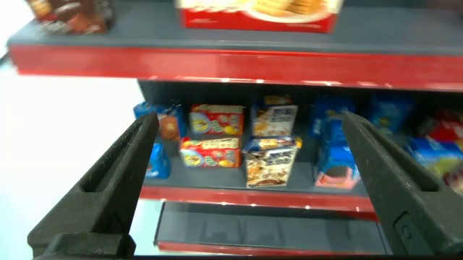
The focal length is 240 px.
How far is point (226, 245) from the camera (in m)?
0.82
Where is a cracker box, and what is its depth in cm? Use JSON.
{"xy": [214, 118], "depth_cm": 65.3}
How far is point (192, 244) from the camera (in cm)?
82.4
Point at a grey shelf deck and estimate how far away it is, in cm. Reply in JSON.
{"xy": [367, 19], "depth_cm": 32.7}
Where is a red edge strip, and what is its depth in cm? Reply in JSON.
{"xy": [414, 72], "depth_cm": 27.5}
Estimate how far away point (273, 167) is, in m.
0.52
